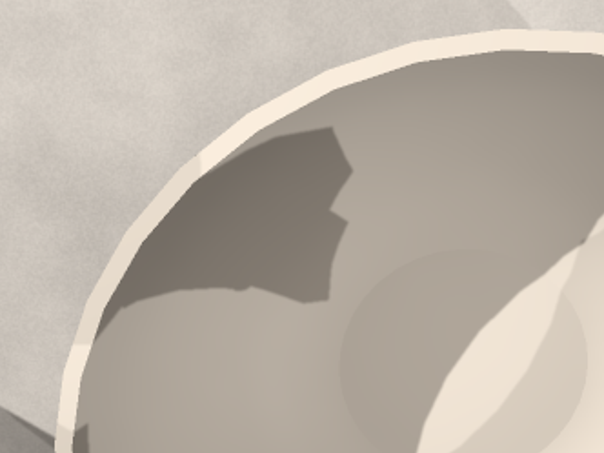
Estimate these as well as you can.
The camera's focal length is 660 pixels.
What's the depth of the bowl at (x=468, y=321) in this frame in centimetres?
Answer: 15.9 cm
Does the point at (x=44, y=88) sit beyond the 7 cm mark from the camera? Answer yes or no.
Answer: Yes
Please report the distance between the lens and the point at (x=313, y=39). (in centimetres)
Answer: 15.2 cm
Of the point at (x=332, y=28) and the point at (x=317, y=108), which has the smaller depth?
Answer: The point at (x=317, y=108)
